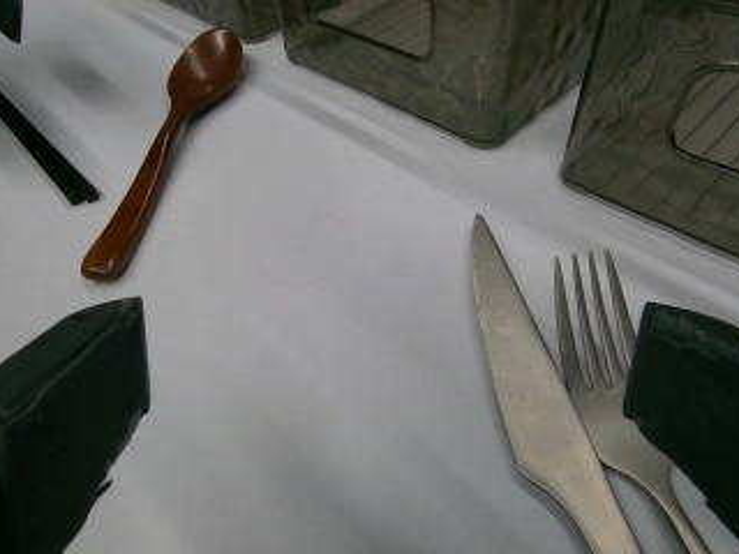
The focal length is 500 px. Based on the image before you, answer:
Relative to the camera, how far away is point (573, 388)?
0.150m

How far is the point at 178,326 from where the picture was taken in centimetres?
17.5

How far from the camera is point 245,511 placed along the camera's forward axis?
0.134m

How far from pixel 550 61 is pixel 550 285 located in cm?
10.5

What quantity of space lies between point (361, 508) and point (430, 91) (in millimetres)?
174

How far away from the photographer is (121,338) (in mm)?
75

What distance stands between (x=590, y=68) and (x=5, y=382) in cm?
18.7

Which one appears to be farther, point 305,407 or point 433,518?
point 305,407

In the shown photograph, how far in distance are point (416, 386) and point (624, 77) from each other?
0.120 metres

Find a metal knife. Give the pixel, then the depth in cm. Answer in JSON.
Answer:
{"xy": [532, 391], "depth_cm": 14.9}

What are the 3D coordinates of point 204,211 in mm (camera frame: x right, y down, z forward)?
(-72, -29, 214)

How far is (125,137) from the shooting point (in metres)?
0.255

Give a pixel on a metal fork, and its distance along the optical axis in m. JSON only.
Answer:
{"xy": [608, 382], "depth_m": 0.152}

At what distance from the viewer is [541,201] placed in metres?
0.202

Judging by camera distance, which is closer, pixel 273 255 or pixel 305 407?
pixel 305 407

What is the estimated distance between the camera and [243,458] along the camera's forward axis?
5.65 inches

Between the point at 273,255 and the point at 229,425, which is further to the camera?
the point at 273,255

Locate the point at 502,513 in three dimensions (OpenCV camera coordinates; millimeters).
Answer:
(34, 61, 131)

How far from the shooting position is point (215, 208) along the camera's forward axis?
0.701 ft
